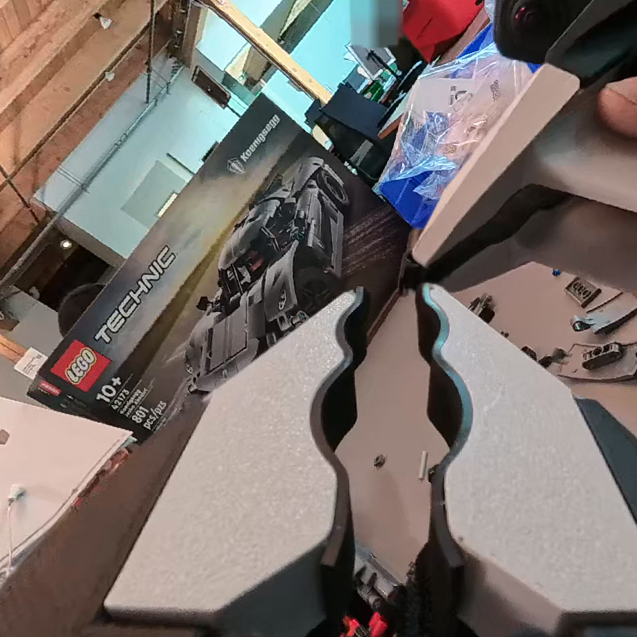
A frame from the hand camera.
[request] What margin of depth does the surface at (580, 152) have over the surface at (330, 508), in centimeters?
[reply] approximately 6.9 centimeters
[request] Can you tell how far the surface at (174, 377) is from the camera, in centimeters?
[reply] approximately 62.0 centimeters
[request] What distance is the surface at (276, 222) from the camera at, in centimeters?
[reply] approximately 65.1 centimeters
